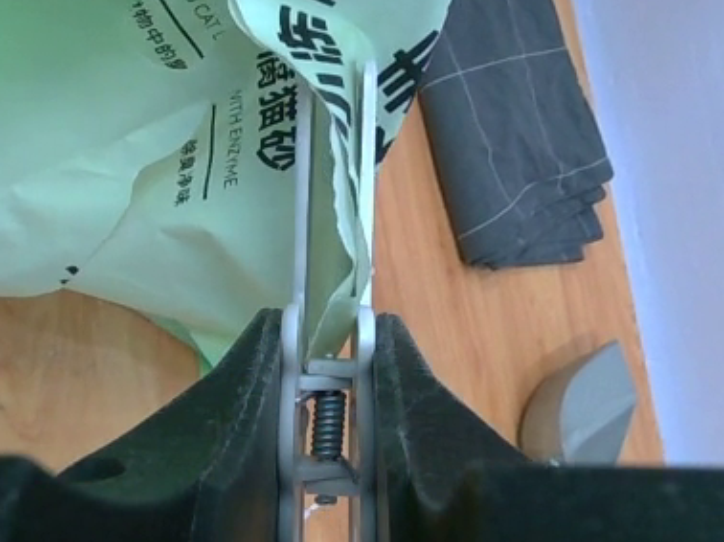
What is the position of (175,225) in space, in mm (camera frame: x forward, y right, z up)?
(192, -48, 12)

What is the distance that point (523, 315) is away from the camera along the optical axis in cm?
53.6

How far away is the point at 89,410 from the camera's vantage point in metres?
0.299

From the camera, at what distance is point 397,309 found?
0.440 m

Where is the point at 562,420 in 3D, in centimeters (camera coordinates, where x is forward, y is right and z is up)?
(48.8, 13.0, -9.7)

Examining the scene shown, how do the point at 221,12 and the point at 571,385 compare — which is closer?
the point at 221,12

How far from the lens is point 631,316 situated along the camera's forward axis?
66.4 cm

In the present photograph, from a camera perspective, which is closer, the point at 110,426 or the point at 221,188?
the point at 221,188

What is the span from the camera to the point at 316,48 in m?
0.150

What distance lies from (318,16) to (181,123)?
5.2cm

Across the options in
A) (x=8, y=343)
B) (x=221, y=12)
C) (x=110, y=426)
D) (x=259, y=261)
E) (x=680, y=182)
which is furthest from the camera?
(x=680, y=182)

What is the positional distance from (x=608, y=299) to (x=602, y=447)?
0.150 meters

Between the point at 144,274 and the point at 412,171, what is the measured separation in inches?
11.18

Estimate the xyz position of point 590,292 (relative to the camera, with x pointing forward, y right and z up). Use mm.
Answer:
(614, 189, -17)

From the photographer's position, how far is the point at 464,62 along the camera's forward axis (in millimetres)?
489

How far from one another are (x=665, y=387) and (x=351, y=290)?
613 mm

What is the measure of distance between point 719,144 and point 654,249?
108 millimetres

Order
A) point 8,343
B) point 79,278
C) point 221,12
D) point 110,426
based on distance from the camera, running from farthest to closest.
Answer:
point 110,426
point 8,343
point 79,278
point 221,12

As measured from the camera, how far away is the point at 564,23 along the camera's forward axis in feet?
2.171

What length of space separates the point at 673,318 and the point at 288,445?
62.8 cm

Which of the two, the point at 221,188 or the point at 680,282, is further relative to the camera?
the point at 680,282

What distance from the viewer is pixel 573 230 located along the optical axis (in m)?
0.581

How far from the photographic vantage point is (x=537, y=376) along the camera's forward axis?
53.7cm
